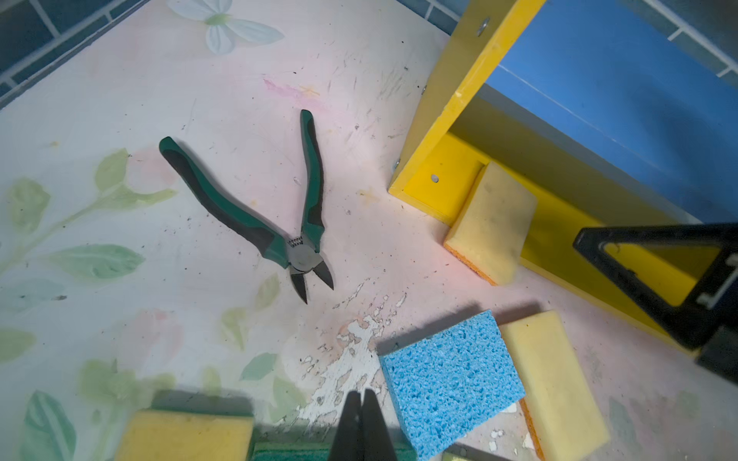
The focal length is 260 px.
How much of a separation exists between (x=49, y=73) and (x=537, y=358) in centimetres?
49.7

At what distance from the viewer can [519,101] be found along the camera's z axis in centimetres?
16.7

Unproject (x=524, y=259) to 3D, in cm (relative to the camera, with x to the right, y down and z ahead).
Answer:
(18.8, 0.9, 29.4)

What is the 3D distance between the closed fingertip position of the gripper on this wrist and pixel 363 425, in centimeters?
2.0

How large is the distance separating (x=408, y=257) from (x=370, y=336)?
8.3cm

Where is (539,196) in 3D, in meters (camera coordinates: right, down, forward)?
(0.229, -0.066, 0.328)

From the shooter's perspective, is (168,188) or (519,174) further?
(519,174)

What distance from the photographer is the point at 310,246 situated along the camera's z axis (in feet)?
0.727

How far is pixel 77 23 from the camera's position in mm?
277

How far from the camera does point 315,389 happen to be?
8.01 inches

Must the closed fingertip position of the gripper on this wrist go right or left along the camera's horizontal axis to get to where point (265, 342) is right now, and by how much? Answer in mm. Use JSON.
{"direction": "left", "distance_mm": 72}

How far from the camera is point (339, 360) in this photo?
0.215 meters

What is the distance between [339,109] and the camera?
29.7 centimetres

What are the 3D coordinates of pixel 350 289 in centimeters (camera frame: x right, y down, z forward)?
(-0.8, 3.2, 23.6)

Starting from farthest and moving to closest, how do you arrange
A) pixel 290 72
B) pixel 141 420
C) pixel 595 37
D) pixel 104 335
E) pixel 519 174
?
pixel 519 174 > pixel 290 72 > pixel 595 37 > pixel 104 335 > pixel 141 420

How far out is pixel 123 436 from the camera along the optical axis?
164 millimetres

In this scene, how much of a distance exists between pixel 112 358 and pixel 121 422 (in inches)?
1.54

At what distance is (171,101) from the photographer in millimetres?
244

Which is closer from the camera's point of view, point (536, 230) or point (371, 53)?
point (536, 230)

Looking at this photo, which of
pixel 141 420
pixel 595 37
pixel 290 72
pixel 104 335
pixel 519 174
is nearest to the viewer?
pixel 141 420

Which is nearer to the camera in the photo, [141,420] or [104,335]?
[141,420]

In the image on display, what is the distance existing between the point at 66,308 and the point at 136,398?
0.075m

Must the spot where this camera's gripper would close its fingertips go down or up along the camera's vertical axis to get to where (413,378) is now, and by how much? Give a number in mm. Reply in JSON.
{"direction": "down", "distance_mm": 47}

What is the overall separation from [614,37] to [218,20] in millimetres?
379

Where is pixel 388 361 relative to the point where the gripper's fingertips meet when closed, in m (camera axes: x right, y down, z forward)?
(0.025, 0.034, 0.118)

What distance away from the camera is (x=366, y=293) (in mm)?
239

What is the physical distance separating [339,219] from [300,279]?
0.071 metres
